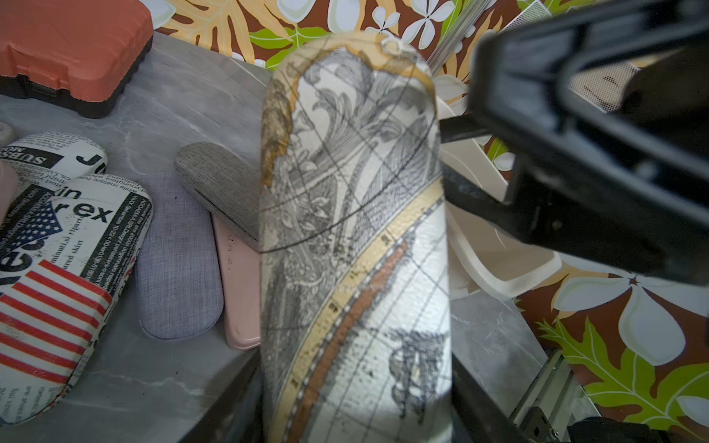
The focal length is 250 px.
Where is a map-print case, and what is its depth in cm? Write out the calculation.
Pixel: (352, 230)
Opposite edges: (260, 239), (446, 237)
Span in the image = √((446 − 260)² + (239 − 237)²) = 186 px
Actual span ≈ 5.6 cm
Distance = focal length × actual span / span in the image = 250 × 5.6 / 186 = 7.5 cm
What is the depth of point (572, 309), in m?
0.519
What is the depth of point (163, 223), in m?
0.226
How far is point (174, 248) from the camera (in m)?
0.219
